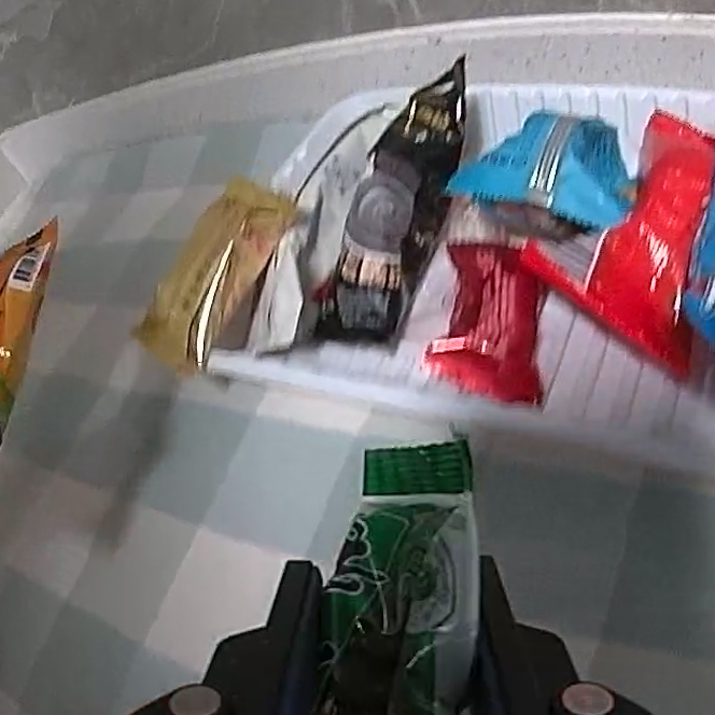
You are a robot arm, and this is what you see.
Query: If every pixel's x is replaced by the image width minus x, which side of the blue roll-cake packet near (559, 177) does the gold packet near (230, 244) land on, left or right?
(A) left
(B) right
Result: B
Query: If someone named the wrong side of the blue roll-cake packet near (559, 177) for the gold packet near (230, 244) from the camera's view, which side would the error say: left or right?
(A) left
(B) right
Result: B
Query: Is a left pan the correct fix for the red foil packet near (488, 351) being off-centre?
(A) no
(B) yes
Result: A
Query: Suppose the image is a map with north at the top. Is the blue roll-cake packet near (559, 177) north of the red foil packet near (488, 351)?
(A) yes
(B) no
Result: A
